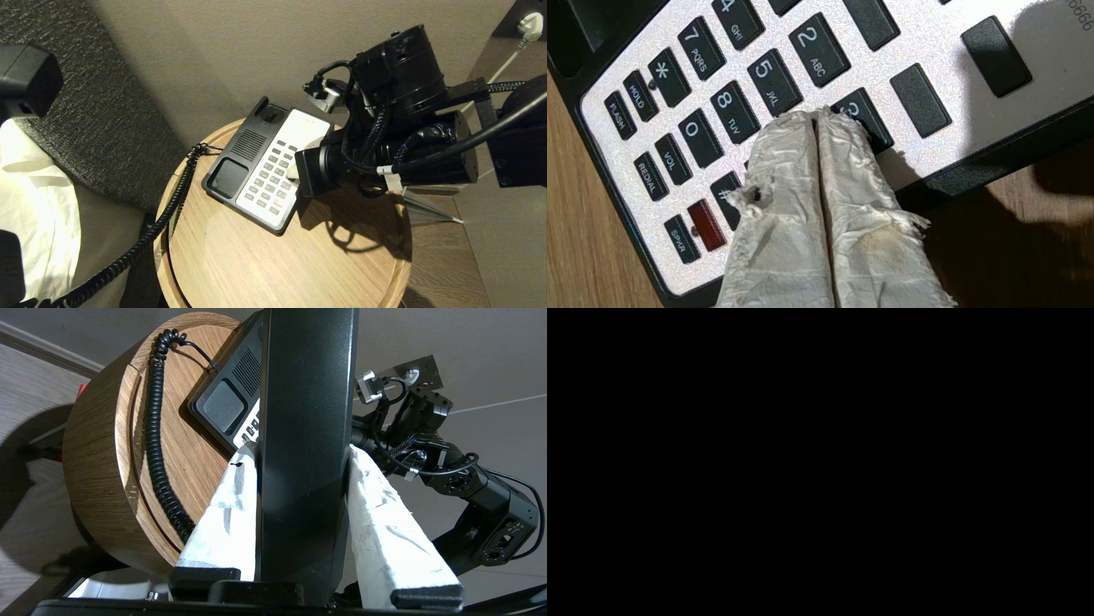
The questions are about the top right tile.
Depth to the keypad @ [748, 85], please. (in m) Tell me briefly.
The estimated depth of the keypad @ [748, 85] from the camera is 0.136 meters.

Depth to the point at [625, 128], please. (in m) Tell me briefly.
The estimated depth of the point at [625, 128] from the camera is 0.160 meters.

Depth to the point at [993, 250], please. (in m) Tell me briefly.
The estimated depth of the point at [993, 250] from the camera is 0.161 meters.

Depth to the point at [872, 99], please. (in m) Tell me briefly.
The estimated depth of the point at [872, 99] from the camera is 0.122 meters.

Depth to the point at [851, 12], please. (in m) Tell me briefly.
The estimated depth of the point at [851, 12] from the camera is 0.118 meters.

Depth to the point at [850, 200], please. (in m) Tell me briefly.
The estimated depth of the point at [850, 200] from the camera is 0.094 meters.

